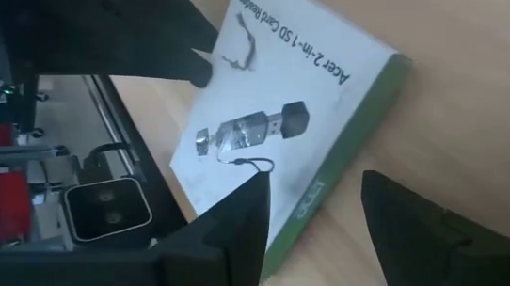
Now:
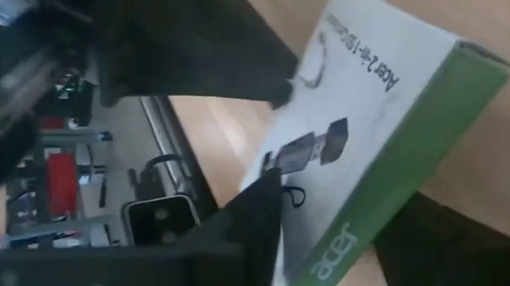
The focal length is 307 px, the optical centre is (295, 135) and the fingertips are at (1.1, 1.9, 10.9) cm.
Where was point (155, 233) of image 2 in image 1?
[100, 215]
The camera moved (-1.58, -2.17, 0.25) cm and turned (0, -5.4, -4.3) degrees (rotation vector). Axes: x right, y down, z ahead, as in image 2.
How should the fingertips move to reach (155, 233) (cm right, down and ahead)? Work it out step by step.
Match in image 1: (100, 215)
Lens distortion: small
Corrected for the turn = (100, 215) rotated by (0, 5.4, 4.3) degrees = (133, 198)
Shift in y = 198 - 233 = -35 px
Pixels from centre = 198 - 135 = 63 px
Depth = (focal length · move down - pixels from centre · move ahead) / shift = (307 · (-2.17) - 63 · 0.25) / (-35) = (-666.19 - 15.75) / (-35) = -681.94 / (-35) = 19.5 cm
Right of the camera = (x - centre x) · depth / focal length = (155 - 295) · 19.5 / 307 = -8.9 cm
Down from the camera = (y - centre y) · depth / focal length = (233 - 135) · 19.5 / 307 = 6.2 cm
Offset = (right, down, depth) - fingertips = (-8.9, 6.2, 19.5) - (1.1, 1.9, 10.9) = (-10.0, 4.3, 8.6) cm
Between the fingers? no
